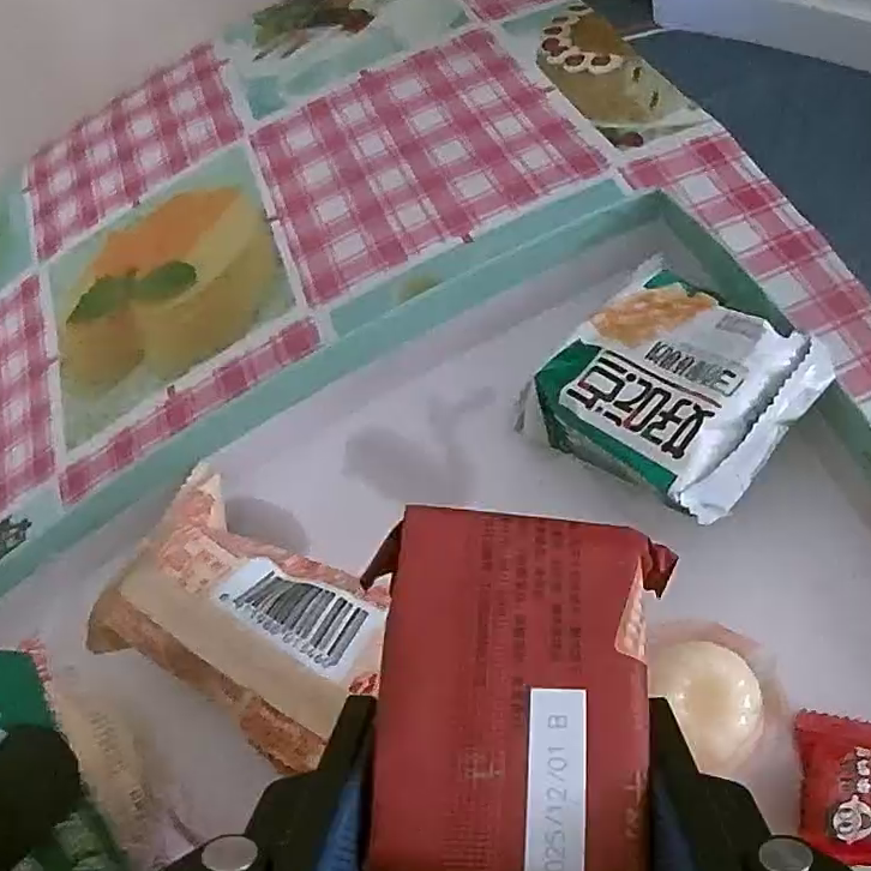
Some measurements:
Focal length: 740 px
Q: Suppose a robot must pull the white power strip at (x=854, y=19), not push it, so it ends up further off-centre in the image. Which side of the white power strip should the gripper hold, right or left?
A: right
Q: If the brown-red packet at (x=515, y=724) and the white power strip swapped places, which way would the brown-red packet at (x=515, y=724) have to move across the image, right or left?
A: right
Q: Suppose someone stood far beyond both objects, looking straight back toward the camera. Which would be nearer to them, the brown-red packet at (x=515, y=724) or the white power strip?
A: the white power strip
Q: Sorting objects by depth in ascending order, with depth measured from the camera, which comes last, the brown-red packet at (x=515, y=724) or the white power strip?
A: the white power strip
